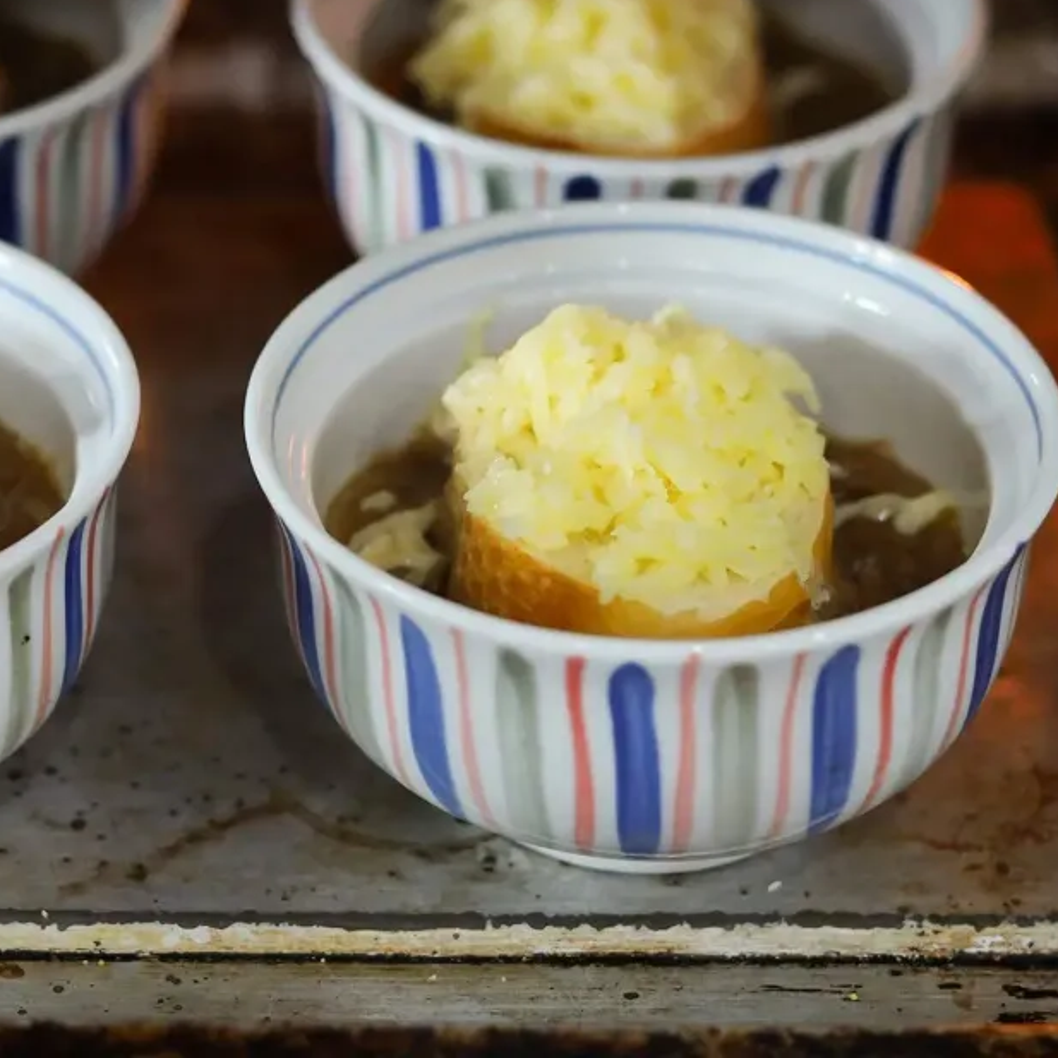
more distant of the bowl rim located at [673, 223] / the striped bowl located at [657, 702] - The bowl rim.
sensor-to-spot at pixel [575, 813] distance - 538 millimeters.
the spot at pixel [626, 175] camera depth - 614 millimeters.
